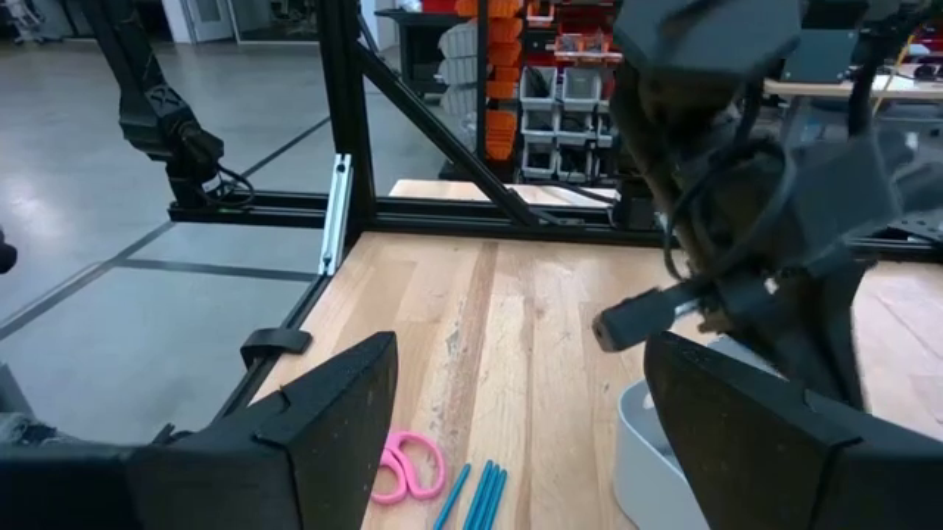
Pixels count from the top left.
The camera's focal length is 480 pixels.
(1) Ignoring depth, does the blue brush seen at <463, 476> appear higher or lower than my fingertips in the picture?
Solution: In the picture, the blue brush seen at <463, 476> appears lower than the fingertips.
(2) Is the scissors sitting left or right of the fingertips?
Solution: The answer is left.
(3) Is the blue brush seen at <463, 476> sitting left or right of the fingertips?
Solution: The answer is left.
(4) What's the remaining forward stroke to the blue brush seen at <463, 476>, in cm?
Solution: Close to 16.5 centimetres.
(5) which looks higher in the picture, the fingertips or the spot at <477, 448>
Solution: In the picture, the fingertips appear higher than the spot at <477, 448>.
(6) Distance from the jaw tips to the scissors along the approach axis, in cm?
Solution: 17.5 centimetres more.
